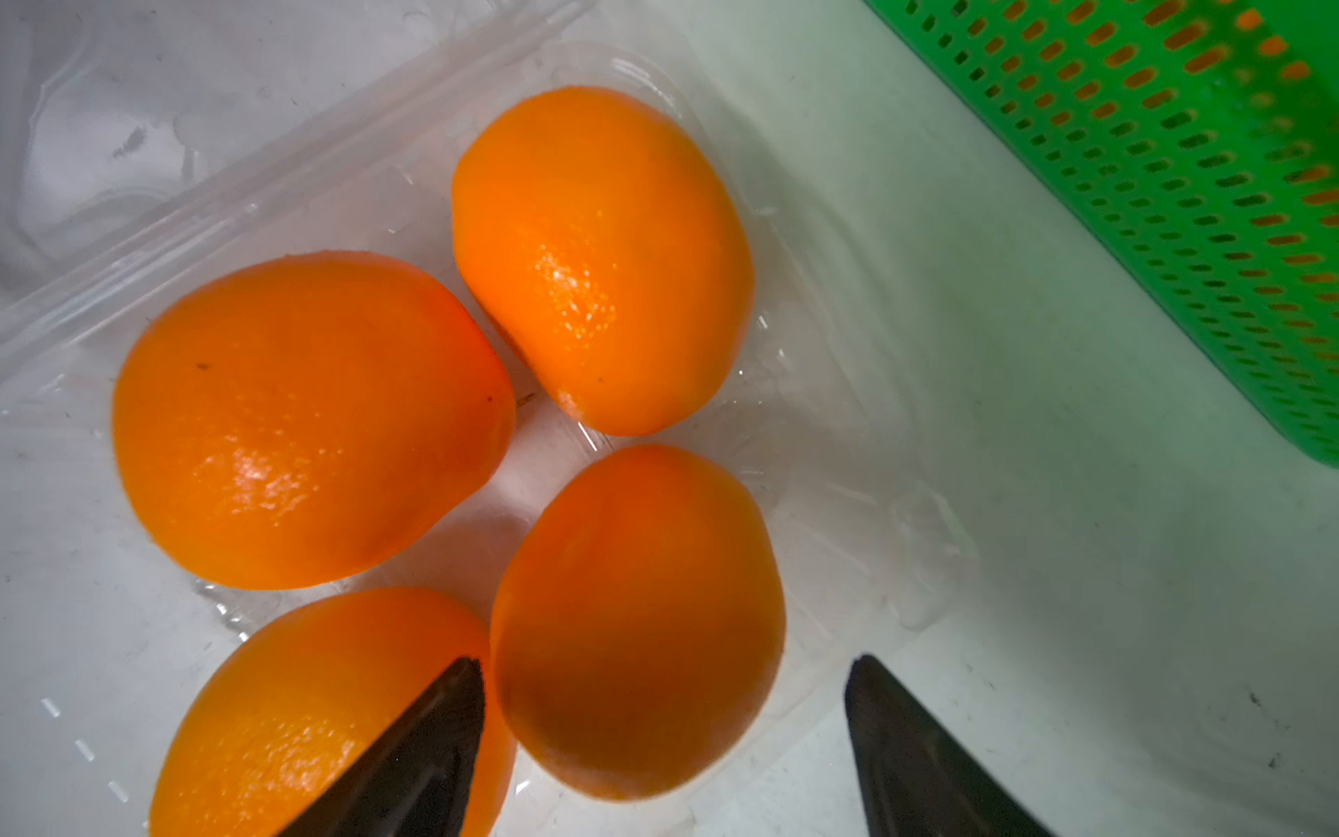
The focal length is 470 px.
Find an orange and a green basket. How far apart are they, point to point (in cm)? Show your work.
Orange: pixel (602, 245), depth ≈ 8.9 cm
Green basket: pixel (1164, 106), depth ≈ 12.0 cm
Offset across the image ≈ 14.8 cm
Depth offset = 12.0 - 8.9 = 3.1 cm
Distance = √(offset across the image² + depth offset²) = √(14.8² + 3.1²) = 15.1 cm
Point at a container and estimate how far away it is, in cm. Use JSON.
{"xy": [123, 640], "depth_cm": 14.3}
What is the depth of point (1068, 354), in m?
0.181
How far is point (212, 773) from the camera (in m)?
0.096
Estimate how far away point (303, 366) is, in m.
0.083
